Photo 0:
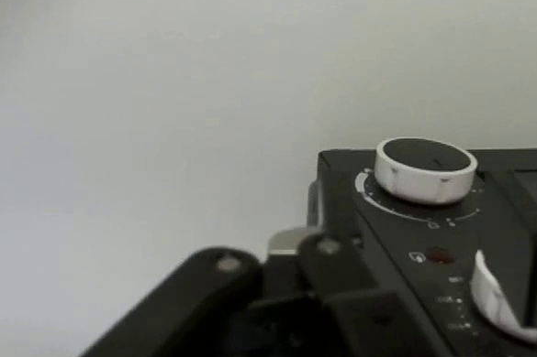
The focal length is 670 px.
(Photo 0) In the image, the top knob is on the right.
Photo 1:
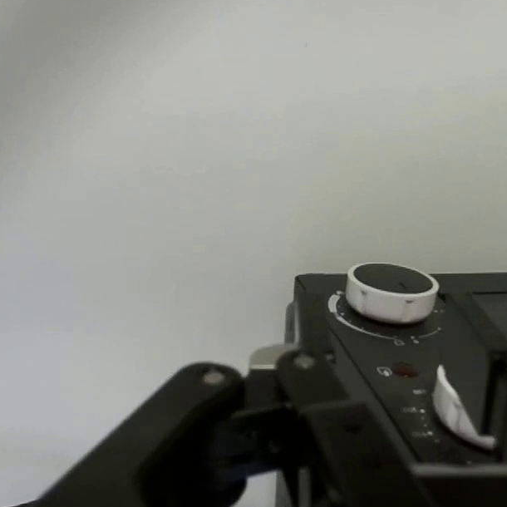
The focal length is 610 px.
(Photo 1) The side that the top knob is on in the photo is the right.
